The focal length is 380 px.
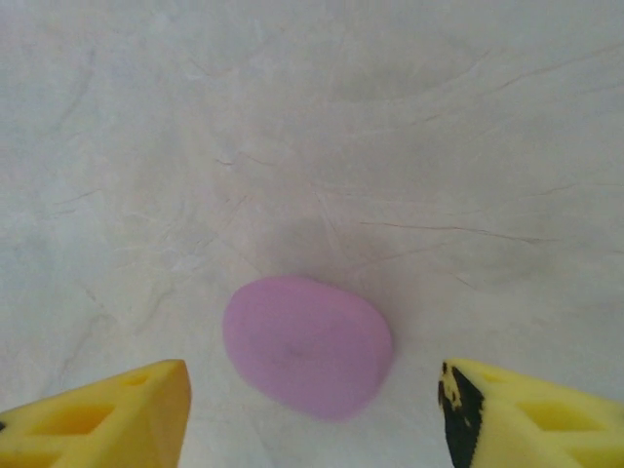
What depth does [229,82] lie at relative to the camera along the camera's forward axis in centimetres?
16.7

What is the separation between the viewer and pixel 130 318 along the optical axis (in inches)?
8.04

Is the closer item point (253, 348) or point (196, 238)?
point (253, 348)

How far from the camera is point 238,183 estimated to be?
0.17 metres

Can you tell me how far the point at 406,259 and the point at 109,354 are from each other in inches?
6.96

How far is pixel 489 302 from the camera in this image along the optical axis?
0.390ft

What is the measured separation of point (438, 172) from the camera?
0.12 m

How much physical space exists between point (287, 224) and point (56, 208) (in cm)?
17.0

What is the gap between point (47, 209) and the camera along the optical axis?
0.794 feet

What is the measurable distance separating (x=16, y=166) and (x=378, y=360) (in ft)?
0.91

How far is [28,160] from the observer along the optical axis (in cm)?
25.1

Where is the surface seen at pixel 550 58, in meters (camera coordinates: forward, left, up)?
(0.109, -0.070, 0.051)

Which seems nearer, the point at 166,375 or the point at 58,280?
the point at 166,375

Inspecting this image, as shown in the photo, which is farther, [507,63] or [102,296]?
[102,296]

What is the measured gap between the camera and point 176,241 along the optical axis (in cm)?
18.5

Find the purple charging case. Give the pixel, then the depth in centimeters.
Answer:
[307,346], 12.3 centimeters

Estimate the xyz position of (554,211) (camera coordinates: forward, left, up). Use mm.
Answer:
(110, -71, 7)

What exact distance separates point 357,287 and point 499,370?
6.3cm
